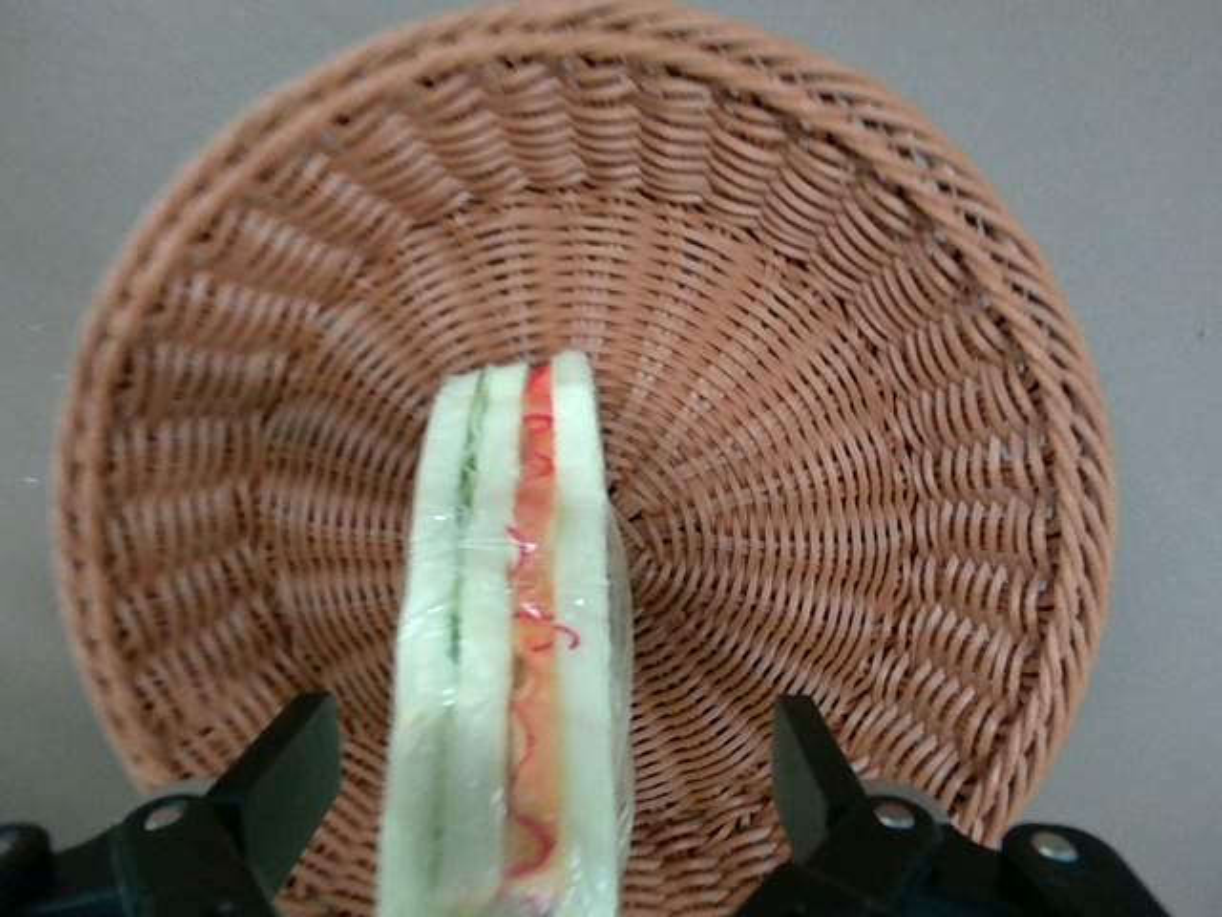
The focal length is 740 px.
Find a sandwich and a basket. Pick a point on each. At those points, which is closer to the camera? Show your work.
Sandwich: at (514, 652), depth ≈ 16.5 cm
Basket: at (917, 383), depth ≈ 23.0 cm
Depths: 16.5 < 23.0
Answer: sandwich
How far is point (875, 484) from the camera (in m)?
0.24
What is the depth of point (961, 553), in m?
0.23
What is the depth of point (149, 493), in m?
0.22
